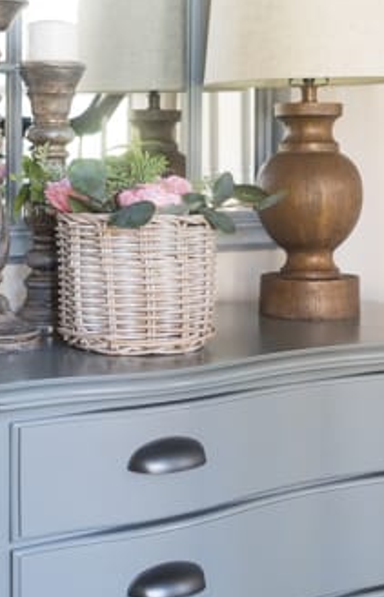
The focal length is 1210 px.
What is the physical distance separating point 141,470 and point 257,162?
0.91 metres

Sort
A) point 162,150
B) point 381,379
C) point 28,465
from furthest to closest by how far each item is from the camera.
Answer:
1. point 162,150
2. point 381,379
3. point 28,465

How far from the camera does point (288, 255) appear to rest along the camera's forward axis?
6.59 ft

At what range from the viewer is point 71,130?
185 cm

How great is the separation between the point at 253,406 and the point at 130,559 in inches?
10.1

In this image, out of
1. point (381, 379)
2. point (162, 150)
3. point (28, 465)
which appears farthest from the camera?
point (162, 150)

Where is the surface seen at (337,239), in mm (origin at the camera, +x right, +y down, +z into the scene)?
(241, -98, 1989)

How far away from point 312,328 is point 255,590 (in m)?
0.45

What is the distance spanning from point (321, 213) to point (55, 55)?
49 centimetres

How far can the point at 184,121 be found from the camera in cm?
210

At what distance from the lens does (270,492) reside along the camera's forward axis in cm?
159

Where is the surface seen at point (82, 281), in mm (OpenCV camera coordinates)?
(-144, -23, 1605)

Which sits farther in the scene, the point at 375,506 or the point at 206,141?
the point at 206,141

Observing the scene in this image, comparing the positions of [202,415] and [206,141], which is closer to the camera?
[202,415]

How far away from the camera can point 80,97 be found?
195cm

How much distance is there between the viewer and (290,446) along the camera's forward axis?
1606 mm

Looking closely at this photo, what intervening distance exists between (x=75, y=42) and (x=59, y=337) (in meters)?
0.48

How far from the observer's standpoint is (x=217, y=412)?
1.52 m

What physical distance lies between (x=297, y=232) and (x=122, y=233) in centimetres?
48

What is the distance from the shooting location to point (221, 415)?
1.52 meters

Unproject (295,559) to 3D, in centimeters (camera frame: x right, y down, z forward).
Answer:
(14, 35, 162)

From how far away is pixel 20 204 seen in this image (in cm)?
177
